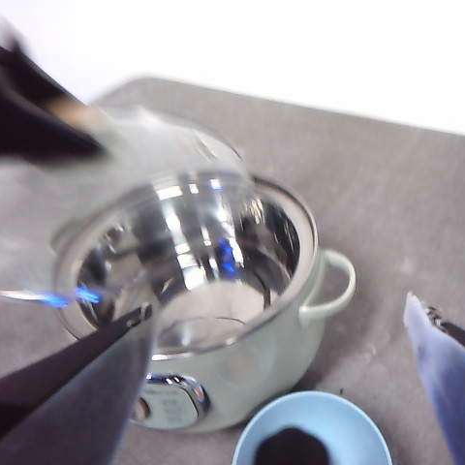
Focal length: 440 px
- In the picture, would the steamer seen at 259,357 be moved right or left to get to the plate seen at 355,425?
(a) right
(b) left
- (a)
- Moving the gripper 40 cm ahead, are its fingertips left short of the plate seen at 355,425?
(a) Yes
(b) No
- (b)
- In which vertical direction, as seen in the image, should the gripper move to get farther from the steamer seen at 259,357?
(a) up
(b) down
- (a)
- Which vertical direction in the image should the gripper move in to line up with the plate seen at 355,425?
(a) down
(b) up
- (a)
